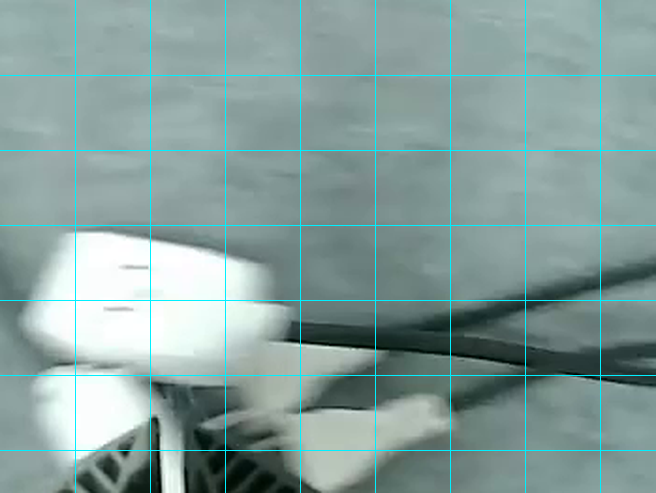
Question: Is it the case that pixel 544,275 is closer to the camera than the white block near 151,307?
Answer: no

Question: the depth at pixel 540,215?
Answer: 26.0 centimetres

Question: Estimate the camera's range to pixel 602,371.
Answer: 24.0 centimetres

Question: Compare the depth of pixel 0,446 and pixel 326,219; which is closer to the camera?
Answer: pixel 0,446

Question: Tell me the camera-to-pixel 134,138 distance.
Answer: 24.1 centimetres

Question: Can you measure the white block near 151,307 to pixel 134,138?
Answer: 6.3 centimetres

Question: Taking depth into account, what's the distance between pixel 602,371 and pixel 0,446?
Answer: 16.2 centimetres

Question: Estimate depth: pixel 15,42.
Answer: 24.3 centimetres

